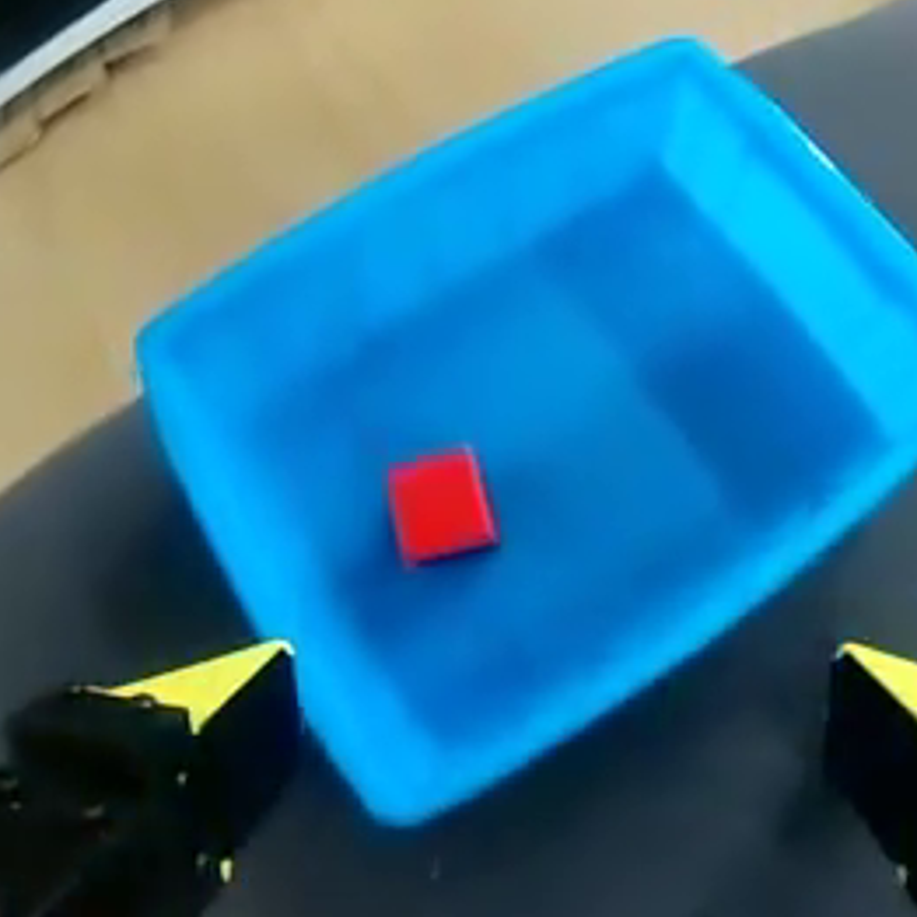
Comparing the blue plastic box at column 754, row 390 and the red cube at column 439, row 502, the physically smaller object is the red cube.
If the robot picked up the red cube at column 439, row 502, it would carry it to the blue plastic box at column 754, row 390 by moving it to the right in the frame.
